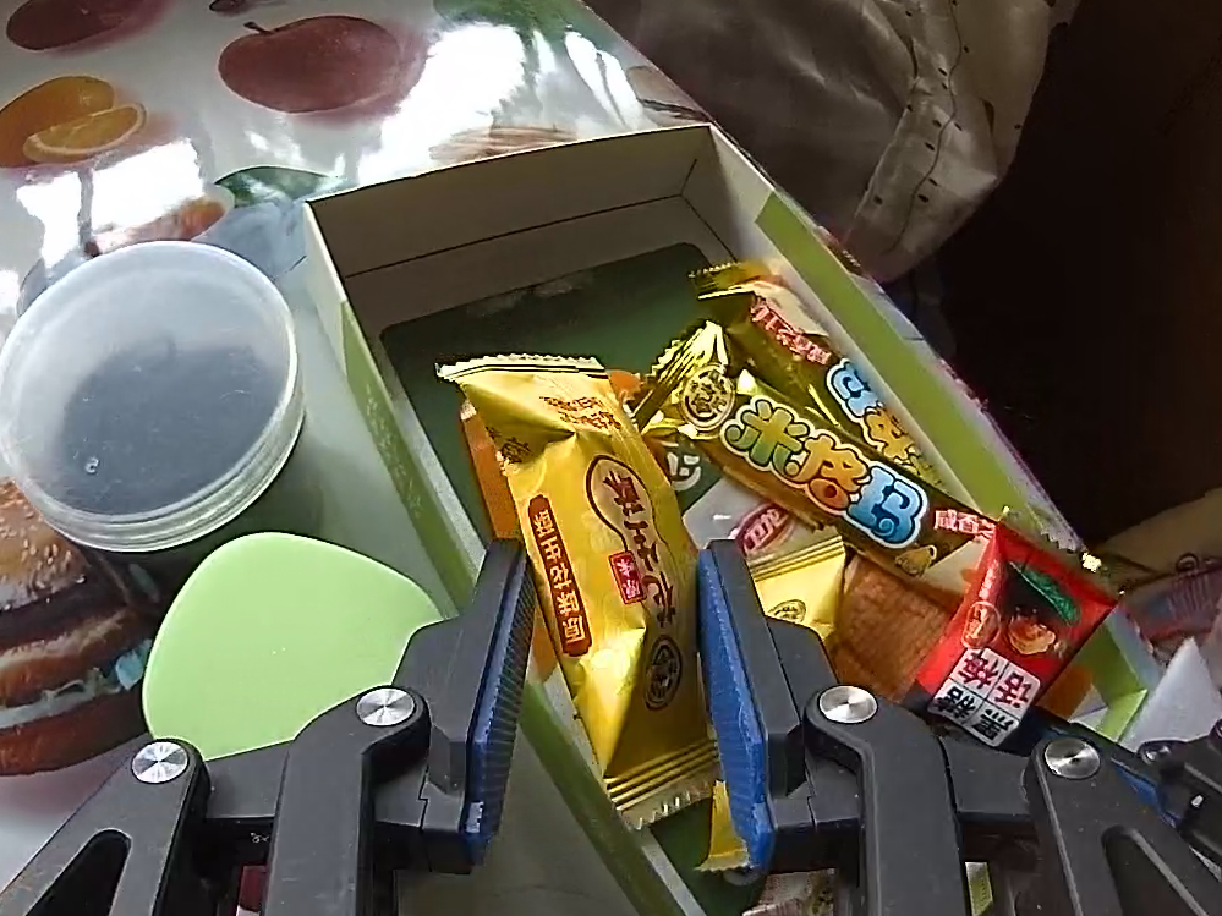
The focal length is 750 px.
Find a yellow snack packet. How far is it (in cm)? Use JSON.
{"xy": [601, 525], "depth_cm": 10.8}
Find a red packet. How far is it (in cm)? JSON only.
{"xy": [1029, 608], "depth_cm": 13.6}
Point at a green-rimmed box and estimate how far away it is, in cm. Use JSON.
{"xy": [438, 243], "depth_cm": 23.2}
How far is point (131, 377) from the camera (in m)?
0.126
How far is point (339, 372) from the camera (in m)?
0.205
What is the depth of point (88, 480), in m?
0.112
